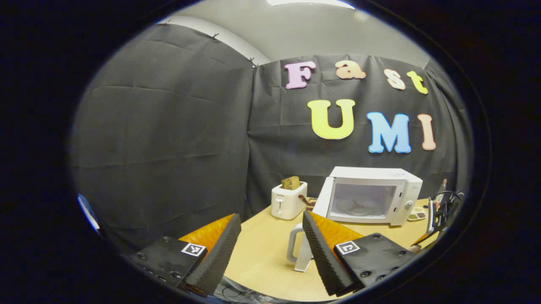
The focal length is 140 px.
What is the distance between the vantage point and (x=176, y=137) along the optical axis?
0.608m

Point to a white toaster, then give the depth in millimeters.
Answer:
(288,200), 577 millimeters

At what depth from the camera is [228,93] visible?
3.015 feet

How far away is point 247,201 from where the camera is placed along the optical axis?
1.083 m

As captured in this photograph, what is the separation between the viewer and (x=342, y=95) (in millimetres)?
837

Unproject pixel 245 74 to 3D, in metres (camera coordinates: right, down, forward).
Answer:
(-0.242, -0.882, 1.076)

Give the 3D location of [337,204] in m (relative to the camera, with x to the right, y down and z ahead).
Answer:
(0.296, 0.252, 0.509)

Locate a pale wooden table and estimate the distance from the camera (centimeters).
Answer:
(262, 249), 36.7 centimeters

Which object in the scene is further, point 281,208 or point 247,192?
point 247,192

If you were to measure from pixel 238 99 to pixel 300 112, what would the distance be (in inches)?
20.39

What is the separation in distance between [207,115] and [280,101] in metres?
0.600

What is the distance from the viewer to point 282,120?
1.020 m

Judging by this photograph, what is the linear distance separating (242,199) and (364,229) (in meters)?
0.875

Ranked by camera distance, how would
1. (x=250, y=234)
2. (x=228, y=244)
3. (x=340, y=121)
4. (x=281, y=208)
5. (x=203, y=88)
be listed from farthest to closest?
(x=340, y=121)
(x=203, y=88)
(x=281, y=208)
(x=250, y=234)
(x=228, y=244)

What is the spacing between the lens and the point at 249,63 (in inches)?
43.95

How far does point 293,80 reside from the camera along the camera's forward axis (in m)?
1.041

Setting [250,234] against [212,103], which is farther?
[212,103]

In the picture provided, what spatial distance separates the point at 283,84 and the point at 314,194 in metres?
1.075

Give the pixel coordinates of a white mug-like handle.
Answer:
(295,249)

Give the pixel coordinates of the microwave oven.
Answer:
(372,196)

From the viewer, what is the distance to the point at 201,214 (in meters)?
0.688
